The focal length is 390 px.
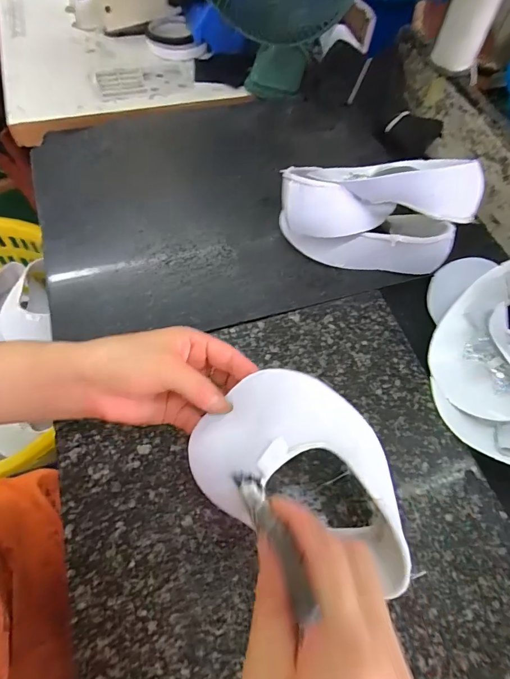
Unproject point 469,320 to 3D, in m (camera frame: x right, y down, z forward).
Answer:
(0.208, -0.019, 0.383)

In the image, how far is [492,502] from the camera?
0.335 metres

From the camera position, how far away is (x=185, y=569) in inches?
11.76

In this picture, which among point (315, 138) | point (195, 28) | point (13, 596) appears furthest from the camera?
point (195, 28)

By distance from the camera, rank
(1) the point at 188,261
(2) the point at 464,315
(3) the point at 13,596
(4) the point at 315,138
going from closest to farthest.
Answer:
(3) the point at 13,596 → (2) the point at 464,315 → (1) the point at 188,261 → (4) the point at 315,138

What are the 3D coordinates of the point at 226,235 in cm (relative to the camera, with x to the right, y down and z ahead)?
(-3.3, -12.2, 46.5)

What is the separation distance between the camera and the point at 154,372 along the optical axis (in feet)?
0.888

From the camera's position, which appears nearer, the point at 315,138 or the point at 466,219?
the point at 466,219

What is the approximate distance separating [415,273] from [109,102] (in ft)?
1.677

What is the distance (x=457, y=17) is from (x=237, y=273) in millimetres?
371

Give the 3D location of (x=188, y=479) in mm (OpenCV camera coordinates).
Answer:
(-56, 117, 329)

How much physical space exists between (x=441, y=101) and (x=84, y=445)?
0.593 meters

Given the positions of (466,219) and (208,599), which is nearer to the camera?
(208,599)

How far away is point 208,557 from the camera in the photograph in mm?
304

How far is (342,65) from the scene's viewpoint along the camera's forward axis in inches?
22.67

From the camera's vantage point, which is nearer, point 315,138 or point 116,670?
point 116,670

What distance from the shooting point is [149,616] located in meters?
0.283

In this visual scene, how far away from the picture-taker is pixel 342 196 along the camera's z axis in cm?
38.5

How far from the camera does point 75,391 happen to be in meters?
0.267

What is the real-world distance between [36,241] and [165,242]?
42.5cm

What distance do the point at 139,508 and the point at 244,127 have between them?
555 millimetres

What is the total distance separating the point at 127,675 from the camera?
0.877ft

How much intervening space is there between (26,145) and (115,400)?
1.699 feet
